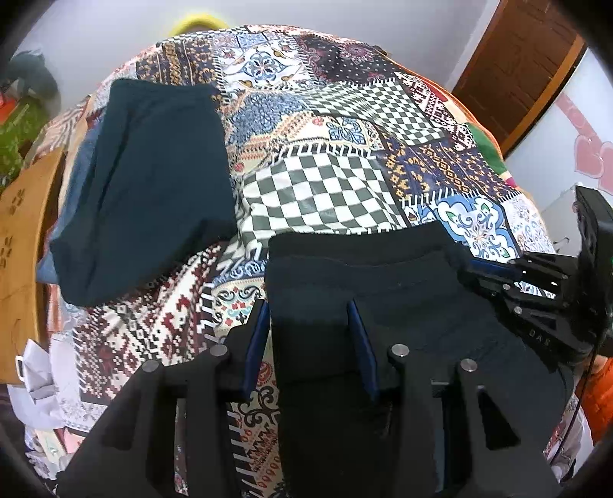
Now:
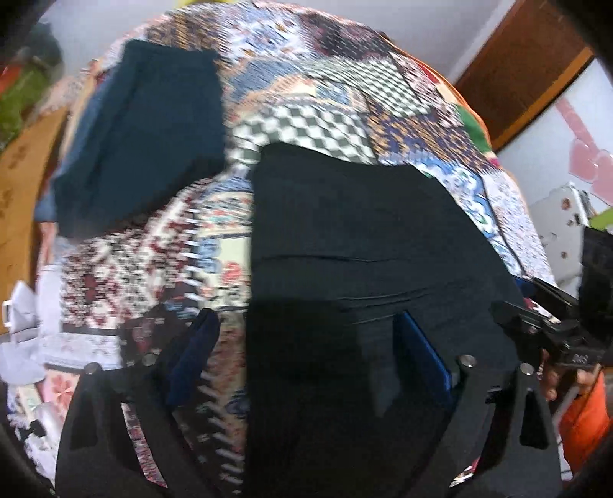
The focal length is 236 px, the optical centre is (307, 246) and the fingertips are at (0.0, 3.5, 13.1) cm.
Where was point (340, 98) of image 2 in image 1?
[354, 136]
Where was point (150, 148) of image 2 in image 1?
[150, 207]
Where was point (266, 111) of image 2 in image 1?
[275, 162]
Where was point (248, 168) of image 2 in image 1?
[261, 245]
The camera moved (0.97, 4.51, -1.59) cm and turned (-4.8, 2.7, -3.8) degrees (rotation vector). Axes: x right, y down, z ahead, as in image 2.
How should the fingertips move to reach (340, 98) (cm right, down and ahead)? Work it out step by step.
Match in image 1: (354, 136)
Lens distortion: too large to triangulate
Depth ≈ 25.5 cm
Right of the camera ≈ 4.3 cm
Down from the camera ≈ -18.9 cm
Offset = (right, down, depth) − fingertips = (4.3, -18.9, 25.5) − (0.0, 3.5, 13.1) = (4.3, -22.4, 12.4) cm
Would closing now pinch that exact spot? no
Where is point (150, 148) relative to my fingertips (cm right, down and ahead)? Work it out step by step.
Match in image 1: (150, 207)
Lens distortion: too large to triangulate
Depth ≈ 21.4 cm
Right of the camera ≈ -18.4 cm
Down from the camera ≈ -11.5 cm
Offset = (right, down, depth) − fingertips = (-18.4, -11.5, 21.4) − (0.0, 3.5, 13.1) = (-18.4, -15.0, 8.3) cm
Would closing now pinch that exact spot? no
